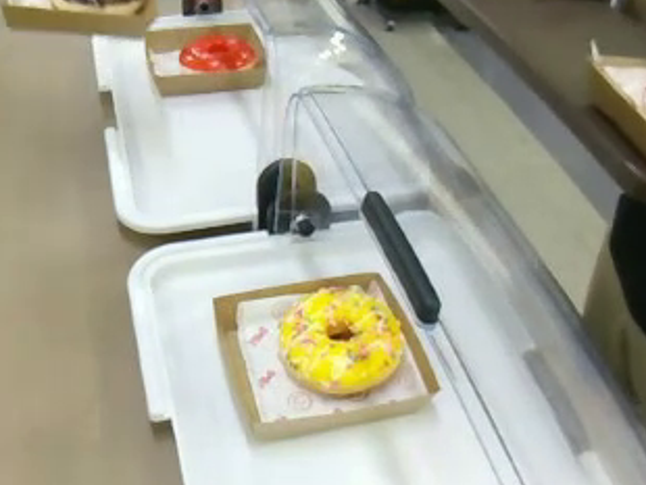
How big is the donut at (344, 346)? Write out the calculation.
Actual size: about 9.2 cm
Edges: (280, 346), (400, 337)
Size in pixels = sqrt((400 - 280)^2 + (346 - 337)^2) = 120 px
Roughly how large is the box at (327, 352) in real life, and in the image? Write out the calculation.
Actual size: about 14.9 cm
Edges: (227, 373), (417, 335)
Size in pixels = sqrt((417 - 227)^2 + (373 - 335)^2) = 194 px
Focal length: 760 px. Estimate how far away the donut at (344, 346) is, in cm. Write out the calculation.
Distance from the camera = focal length * actual size / size in pixels = 760 * 9.2 / 120 = 58.3 cm
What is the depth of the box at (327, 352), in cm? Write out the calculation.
Distance from the camera = focal length * actual size / size in pixels = 760 * 14.9 / 194 = 58.4 cm
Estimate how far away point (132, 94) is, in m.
0.857
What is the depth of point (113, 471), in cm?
53.0
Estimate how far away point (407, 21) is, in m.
2.908
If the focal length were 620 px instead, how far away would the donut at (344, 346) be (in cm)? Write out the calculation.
Distance from the camera = focal length * actual size / size in pixels = 620 * 9.2 / 120 = 47.5 cm
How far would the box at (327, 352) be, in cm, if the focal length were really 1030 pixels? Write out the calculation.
Distance from the camera = focal length * actual size / size in pixels = 1030 * 14.9 / 194 = 79.1 cm
